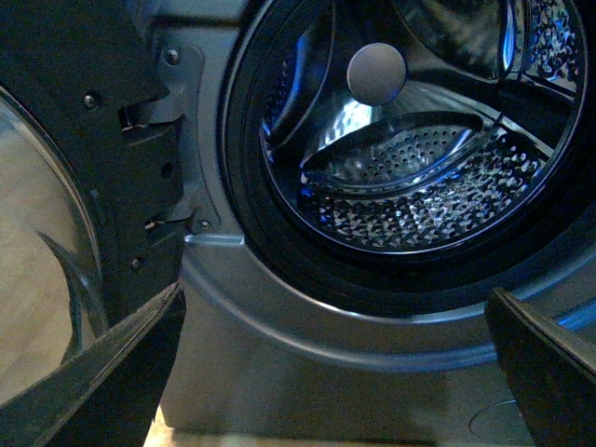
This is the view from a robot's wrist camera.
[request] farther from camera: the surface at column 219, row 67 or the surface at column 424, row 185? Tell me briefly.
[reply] the surface at column 424, row 185
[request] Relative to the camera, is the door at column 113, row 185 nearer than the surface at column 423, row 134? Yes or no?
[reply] yes
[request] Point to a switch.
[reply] I can't see the switch here.
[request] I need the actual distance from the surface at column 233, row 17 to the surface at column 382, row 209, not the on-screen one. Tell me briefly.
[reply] About 19.0 inches.
